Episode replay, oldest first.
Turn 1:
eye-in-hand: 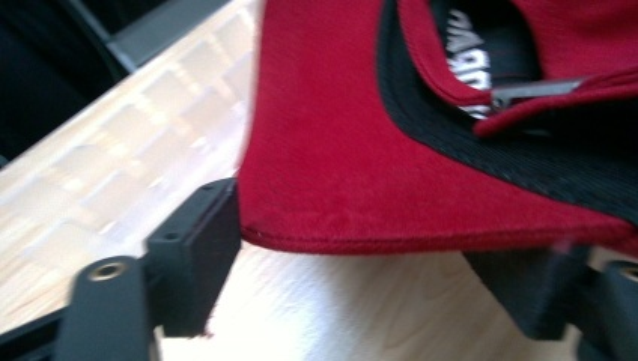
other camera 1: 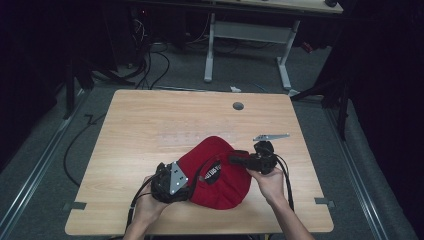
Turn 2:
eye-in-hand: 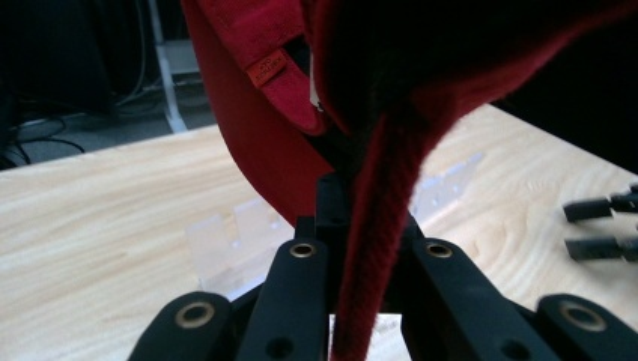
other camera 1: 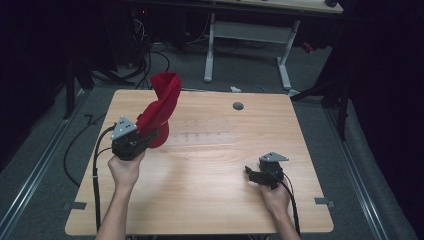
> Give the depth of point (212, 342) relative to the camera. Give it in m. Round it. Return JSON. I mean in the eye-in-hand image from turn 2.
{"result_m": 0.05}
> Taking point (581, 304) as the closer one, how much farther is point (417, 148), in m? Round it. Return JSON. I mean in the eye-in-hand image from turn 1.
{"result_m": 0.06}
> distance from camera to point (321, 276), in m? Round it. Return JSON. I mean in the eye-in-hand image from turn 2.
{"result_m": 0.07}
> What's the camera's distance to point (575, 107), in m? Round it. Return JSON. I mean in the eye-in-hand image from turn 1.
{"result_m": 0.10}
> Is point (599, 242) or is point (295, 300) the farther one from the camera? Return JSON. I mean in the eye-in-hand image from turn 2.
{"result": "point (599, 242)"}
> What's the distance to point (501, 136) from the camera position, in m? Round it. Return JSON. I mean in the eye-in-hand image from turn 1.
{"result_m": 0.11}
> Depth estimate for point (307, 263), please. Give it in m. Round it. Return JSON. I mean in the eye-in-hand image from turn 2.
{"result_m": 0.07}
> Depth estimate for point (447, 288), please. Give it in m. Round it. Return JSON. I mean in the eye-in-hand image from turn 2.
{"result_m": 0.06}
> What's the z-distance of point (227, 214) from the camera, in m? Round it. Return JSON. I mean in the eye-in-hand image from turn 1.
{"result_m": 0.09}
